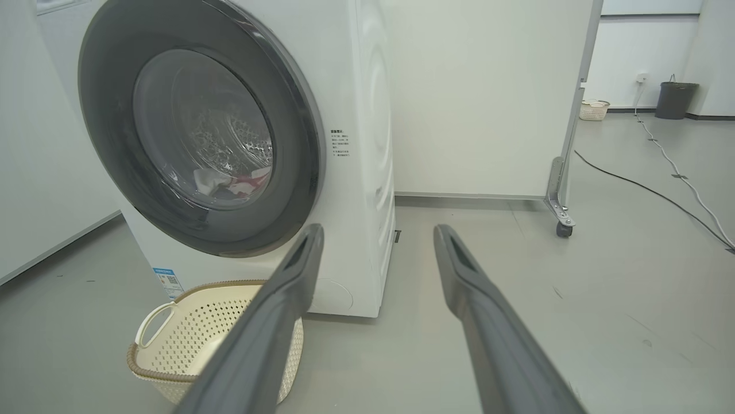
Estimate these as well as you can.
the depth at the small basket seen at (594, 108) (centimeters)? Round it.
That's 213 cm.
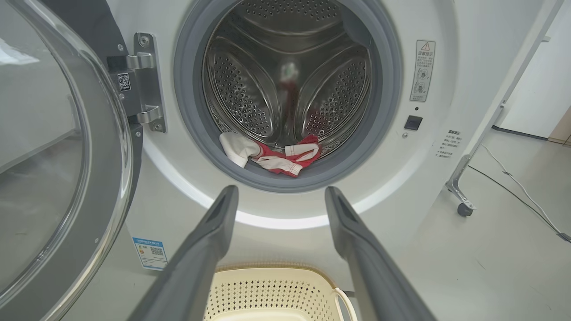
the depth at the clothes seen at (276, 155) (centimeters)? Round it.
That's 43 cm.
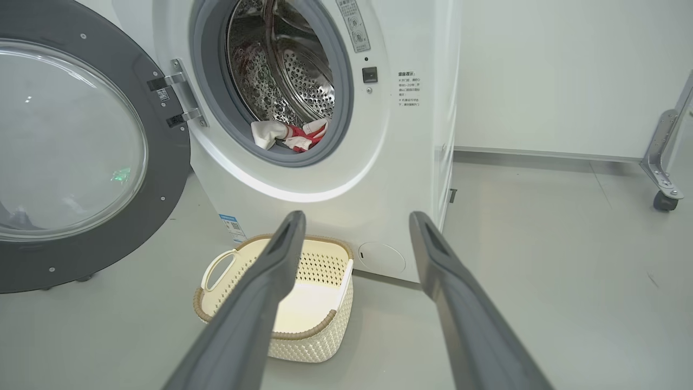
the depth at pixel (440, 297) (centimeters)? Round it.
That's 7 cm.
